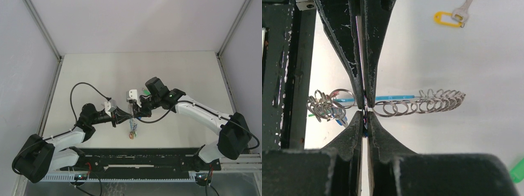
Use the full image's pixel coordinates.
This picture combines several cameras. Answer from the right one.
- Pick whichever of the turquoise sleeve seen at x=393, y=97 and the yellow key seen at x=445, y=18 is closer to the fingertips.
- It would be the turquoise sleeve.
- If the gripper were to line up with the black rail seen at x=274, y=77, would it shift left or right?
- That's left.
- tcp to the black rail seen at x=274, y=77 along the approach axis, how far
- Estimated 14.2 centimetres.
